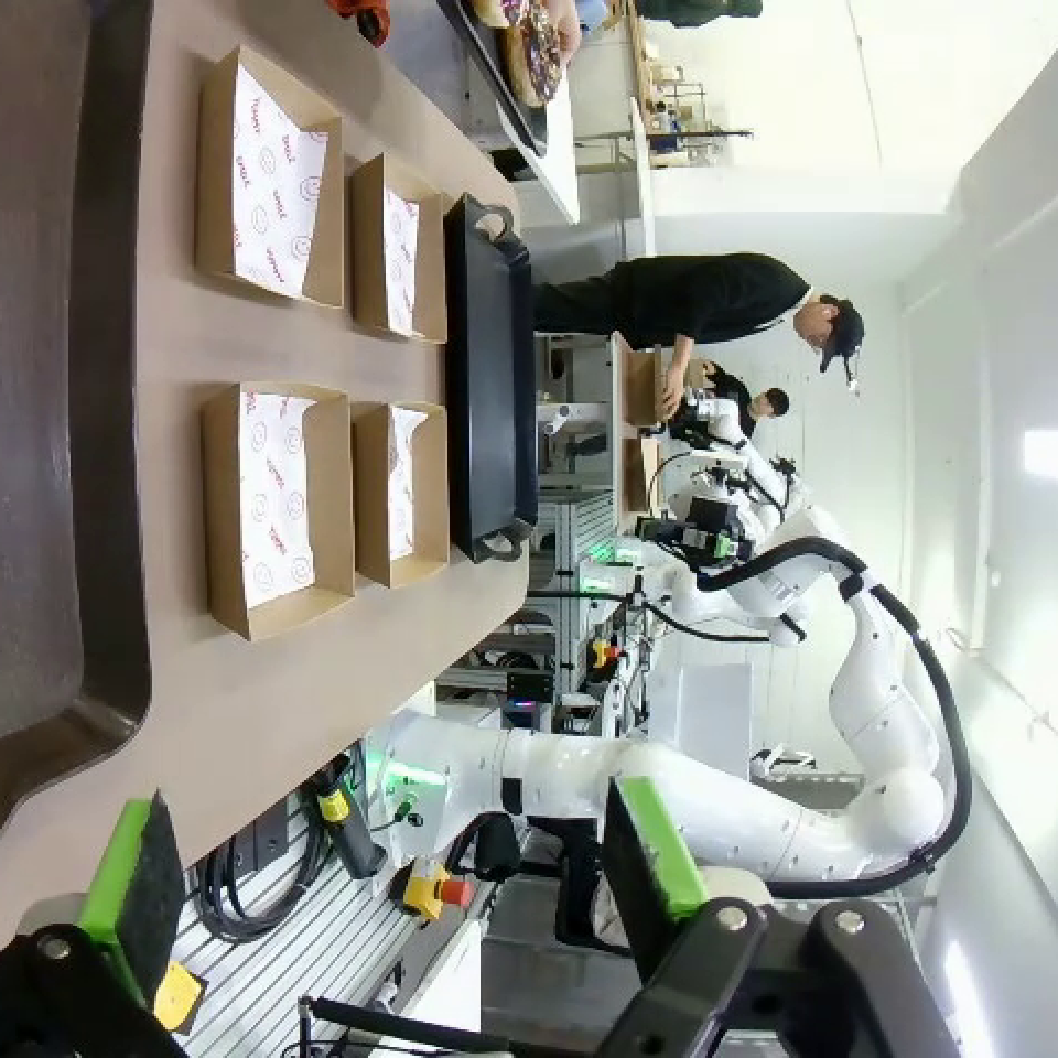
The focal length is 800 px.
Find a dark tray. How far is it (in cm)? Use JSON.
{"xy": [492, 384], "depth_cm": 92.1}
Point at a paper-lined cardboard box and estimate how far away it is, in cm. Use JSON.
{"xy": [384, 232], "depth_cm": 58.9}
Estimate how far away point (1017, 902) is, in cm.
237.2
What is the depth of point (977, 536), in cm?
302.7
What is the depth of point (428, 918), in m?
1.07
